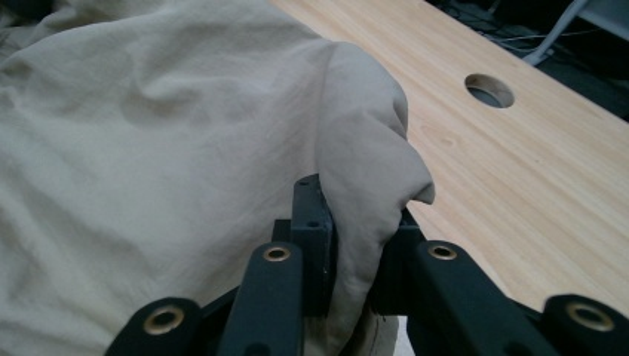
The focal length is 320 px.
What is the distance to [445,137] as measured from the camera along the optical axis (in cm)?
26.4

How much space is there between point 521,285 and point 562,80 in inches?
73.40

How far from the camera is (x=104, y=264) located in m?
0.132

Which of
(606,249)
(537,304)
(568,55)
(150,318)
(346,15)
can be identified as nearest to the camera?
(150,318)

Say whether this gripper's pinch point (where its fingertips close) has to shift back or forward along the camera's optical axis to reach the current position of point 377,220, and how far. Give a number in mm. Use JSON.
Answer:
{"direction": "back", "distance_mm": 37}

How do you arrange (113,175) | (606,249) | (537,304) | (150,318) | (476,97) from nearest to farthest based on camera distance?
(150,318) → (113,175) → (537,304) → (606,249) → (476,97)

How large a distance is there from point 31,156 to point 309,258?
182 mm

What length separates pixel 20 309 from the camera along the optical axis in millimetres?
126

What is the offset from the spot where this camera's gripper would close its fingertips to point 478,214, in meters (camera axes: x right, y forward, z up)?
(0.106, 0.111, -0.019)

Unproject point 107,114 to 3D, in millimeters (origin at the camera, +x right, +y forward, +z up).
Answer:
(-116, 181, 35)

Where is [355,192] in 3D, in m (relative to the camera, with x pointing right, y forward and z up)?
(0.010, 0.081, -0.004)

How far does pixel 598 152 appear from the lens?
0.925 ft

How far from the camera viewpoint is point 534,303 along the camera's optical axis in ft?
0.629

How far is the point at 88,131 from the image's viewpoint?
178 millimetres

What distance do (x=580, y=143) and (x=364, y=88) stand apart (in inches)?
11.51

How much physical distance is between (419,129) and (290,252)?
22.2 centimetres

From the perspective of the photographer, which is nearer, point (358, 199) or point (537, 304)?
point (358, 199)

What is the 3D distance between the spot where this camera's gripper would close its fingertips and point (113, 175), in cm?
12.3

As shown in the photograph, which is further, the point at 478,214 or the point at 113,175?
the point at 478,214

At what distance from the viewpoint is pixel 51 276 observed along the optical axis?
133mm

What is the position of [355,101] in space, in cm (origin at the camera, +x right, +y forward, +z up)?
(1.2, 9.3, 2.2)

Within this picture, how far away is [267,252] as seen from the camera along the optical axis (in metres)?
0.069

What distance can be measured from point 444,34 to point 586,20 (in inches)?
65.96

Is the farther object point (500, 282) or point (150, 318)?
point (500, 282)

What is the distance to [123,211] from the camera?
0.150m

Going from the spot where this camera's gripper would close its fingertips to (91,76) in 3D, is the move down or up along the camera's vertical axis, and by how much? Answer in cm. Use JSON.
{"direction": "up", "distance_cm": 6.5}

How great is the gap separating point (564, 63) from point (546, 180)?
193.7 cm
